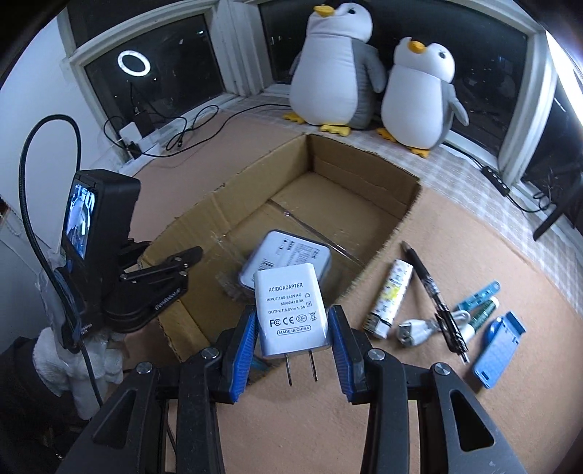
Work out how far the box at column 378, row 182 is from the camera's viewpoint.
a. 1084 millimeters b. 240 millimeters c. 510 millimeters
b. 240 millimeters
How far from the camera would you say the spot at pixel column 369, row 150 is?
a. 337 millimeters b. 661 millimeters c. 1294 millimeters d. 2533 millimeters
a. 337 millimeters
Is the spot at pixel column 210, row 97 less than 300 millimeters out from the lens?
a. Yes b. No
b. No
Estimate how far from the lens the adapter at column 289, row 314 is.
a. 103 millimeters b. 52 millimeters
a. 103 millimeters
